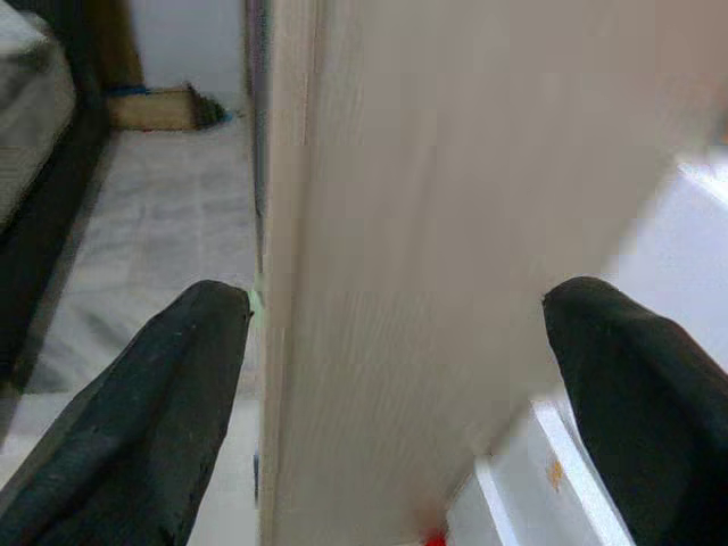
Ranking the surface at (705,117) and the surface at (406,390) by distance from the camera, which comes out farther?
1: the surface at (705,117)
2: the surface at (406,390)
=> 2: the surface at (406,390)
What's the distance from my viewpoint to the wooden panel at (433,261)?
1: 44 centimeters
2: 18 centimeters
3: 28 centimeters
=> 3: 28 centimeters
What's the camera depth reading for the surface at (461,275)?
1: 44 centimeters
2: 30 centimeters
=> 2: 30 centimeters
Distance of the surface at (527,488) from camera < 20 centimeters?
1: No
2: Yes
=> 1: No
